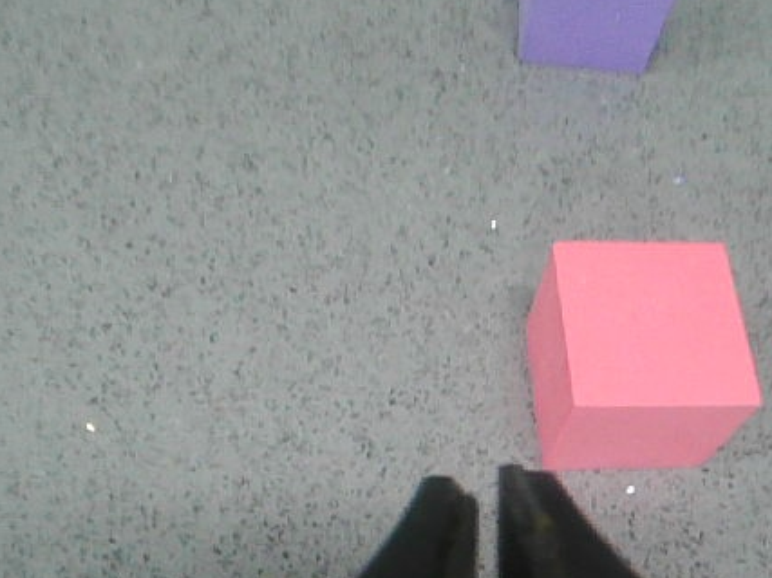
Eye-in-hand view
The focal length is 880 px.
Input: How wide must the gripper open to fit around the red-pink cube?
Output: I'd say 7.8 cm.
